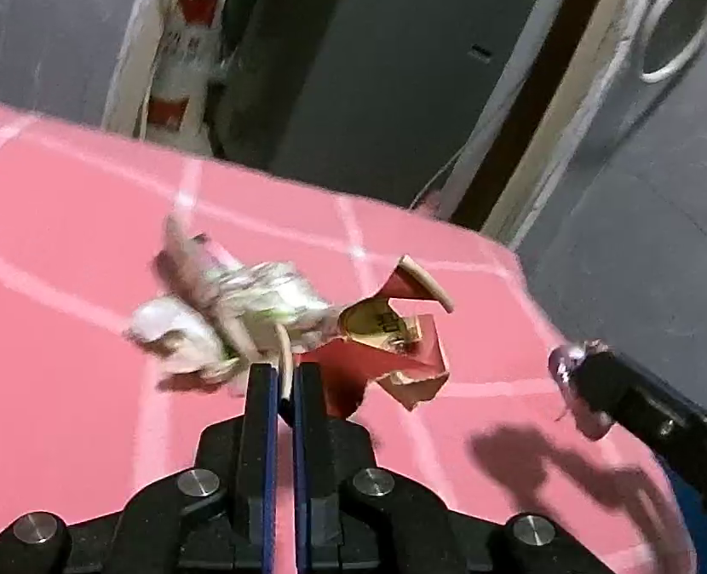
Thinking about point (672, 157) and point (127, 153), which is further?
point (672, 157)

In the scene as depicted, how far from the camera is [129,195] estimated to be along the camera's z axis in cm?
24.2

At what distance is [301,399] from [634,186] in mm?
936

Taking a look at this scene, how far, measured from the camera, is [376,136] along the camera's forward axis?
1161mm

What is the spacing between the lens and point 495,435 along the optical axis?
22.4 centimetres

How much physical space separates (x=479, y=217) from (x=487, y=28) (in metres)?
0.469

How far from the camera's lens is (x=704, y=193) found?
0.723 metres

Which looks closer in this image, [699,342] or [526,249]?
[699,342]

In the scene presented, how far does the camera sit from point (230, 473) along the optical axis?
8.5 cm

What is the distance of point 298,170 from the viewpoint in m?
1.145

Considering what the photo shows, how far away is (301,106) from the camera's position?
1.040 metres

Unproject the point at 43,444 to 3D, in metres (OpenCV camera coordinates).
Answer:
(-0.086, 0.047, 0.125)

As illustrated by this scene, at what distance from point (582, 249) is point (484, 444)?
839 mm

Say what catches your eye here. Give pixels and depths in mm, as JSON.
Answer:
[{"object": "crumpled white-green wrapper", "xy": [232, 304], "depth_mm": 184}, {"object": "torn red carton", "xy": [389, 344], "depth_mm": 134}, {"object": "grey cabinet", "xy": [384, 27], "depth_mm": 988}]

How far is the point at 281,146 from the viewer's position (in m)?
1.086

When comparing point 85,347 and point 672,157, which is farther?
point 672,157

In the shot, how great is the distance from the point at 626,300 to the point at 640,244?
0.100 m

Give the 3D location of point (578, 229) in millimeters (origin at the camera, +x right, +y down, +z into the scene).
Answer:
(448, -104, 962)
